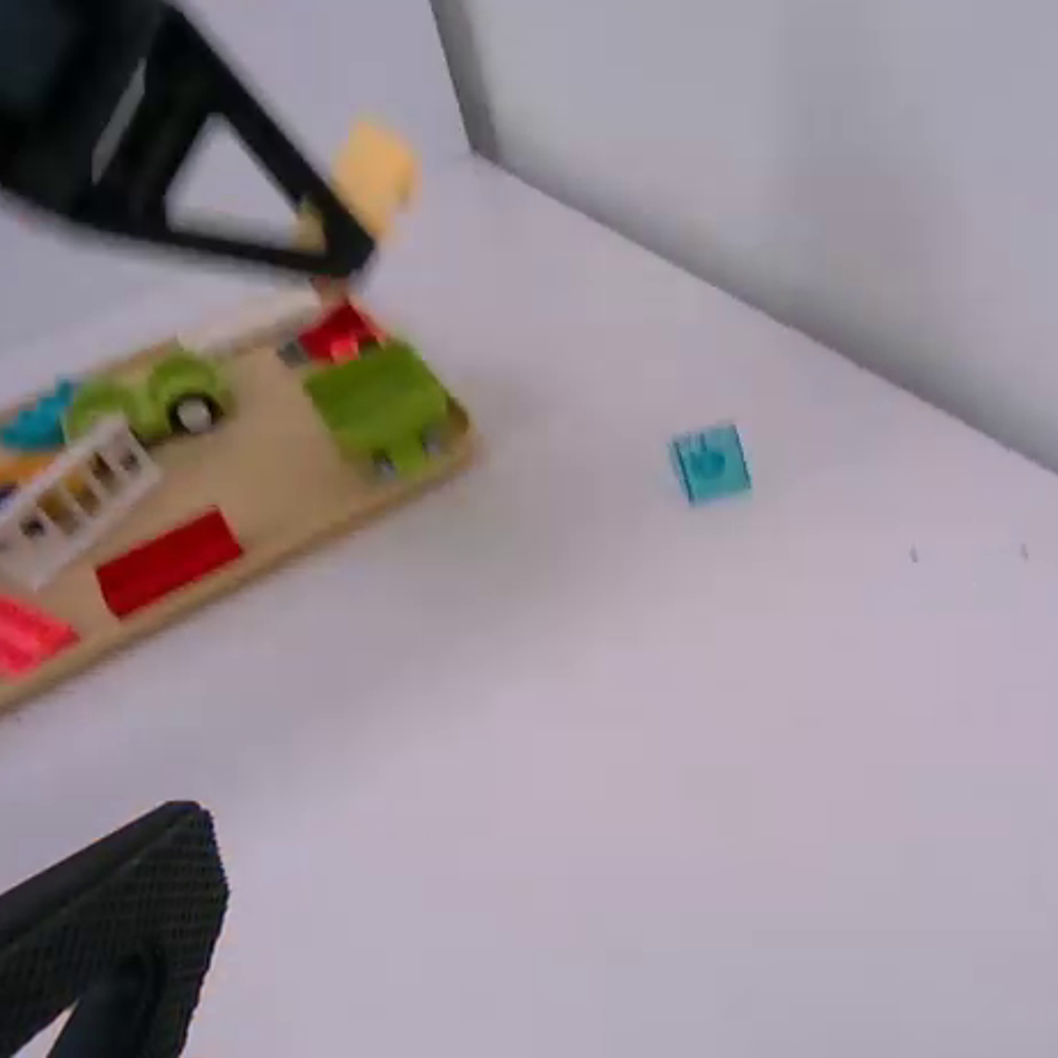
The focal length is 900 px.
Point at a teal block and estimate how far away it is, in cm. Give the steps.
Location: (712, 464)
Endpoints: (674, 474), (743, 456)
Size in pixels = √((743 − 674)² + (474 − 456)²) = 71 px
Physical size ≈ 3.5 cm
Distance from the camera = focal length × physical size / size in pixels = 900 × 3.5 / 71 = 44.4 cm
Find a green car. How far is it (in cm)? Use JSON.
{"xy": [150, 400], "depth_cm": 54.0}
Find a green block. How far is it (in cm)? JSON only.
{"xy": [382, 405], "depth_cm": 48.4}
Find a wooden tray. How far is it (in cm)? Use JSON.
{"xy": [288, 485], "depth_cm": 50.2}
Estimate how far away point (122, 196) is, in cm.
23.7
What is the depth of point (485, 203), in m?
0.75
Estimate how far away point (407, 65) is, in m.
0.75
